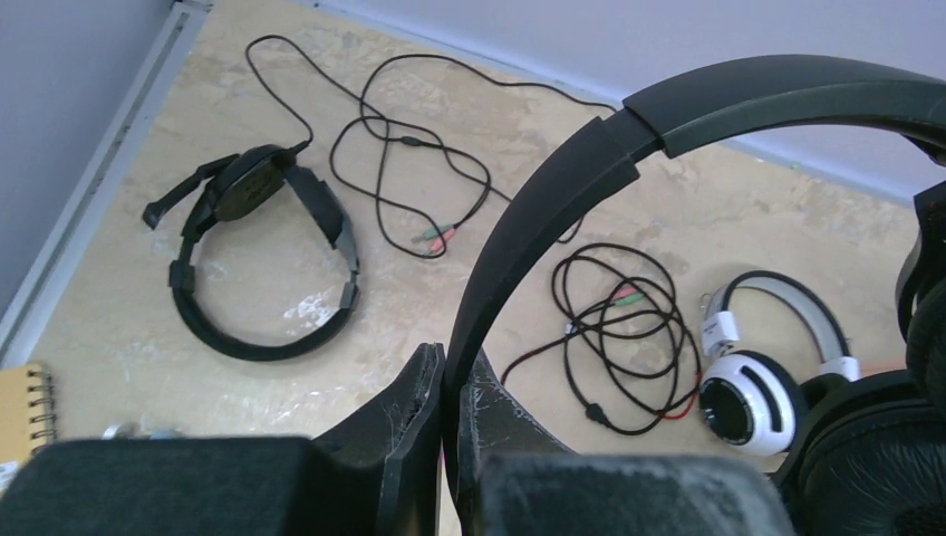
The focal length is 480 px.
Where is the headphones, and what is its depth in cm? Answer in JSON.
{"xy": [248, 175], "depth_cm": 41.2}
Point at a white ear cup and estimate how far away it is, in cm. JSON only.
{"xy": [746, 408], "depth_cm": 43.9}
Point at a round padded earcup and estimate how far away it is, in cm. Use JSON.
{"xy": [871, 475], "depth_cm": 13.0}
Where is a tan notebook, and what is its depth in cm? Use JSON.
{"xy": [28, 418], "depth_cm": 38.0}
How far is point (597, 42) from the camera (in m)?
0.55
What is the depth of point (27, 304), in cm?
42.6
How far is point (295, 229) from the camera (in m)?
0.48
